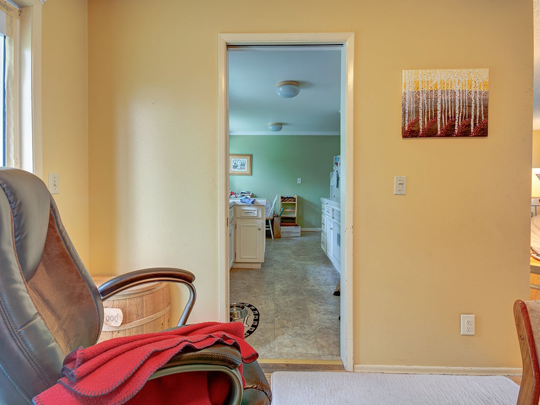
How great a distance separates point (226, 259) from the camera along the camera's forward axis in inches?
62.5

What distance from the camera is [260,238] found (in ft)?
11.0

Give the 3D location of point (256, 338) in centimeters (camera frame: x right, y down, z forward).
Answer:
(-11, 102, 181)

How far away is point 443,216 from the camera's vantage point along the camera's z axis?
1.54 meters

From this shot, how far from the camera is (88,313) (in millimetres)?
837

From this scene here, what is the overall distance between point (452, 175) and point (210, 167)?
4.95ft

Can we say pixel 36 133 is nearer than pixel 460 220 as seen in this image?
Yes

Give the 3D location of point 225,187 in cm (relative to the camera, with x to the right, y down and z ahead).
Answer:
(-29, -10, 157)

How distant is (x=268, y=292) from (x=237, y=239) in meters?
0.93

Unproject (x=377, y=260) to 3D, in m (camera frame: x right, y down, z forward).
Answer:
(0.67, 0.37, 1.54)

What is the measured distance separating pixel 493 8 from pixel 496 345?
6.67 feet

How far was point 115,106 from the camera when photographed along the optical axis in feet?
5.01

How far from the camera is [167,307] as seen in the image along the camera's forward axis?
4.88ft

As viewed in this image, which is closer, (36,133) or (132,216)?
(36,133)

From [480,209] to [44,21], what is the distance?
2689mm

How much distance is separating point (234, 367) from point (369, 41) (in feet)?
5.91

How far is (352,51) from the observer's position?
58.4 inches

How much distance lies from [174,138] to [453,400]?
2176mm

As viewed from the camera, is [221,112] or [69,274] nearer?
[69,274]

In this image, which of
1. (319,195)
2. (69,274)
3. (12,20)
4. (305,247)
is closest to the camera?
(69,274)

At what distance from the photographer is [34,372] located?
51cm

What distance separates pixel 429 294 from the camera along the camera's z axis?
1538 mm

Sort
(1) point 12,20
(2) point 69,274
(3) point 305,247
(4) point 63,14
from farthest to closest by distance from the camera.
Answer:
(3) point 305,247 → (4) point 63,14 → (1) point 12,20 → (2) point 69,274
